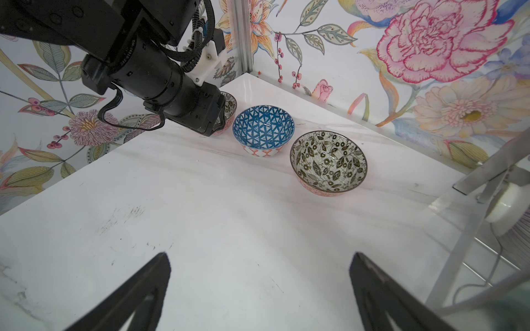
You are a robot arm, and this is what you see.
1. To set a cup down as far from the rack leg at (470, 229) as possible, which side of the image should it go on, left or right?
Left
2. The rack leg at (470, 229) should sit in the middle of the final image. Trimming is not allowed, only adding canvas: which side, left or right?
Right
